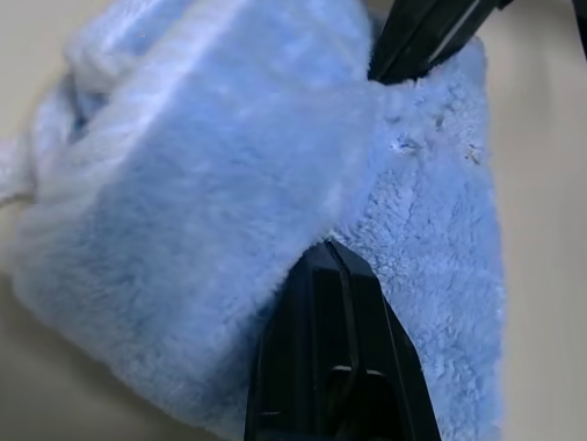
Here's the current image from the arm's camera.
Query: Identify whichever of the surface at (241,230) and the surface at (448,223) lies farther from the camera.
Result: I'd go with the surface at (448,223).
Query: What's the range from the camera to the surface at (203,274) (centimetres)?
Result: The depth is 10.7 cm.
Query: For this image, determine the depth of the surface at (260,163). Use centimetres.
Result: Its depth is about 12.8 cm.
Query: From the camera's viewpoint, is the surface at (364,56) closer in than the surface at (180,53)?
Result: nope
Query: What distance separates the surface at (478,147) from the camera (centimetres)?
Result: The camera is 16.2 cm from the surface at (478,147).
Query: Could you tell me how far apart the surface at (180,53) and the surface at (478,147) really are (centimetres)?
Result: Estimated: 10.5 cm.
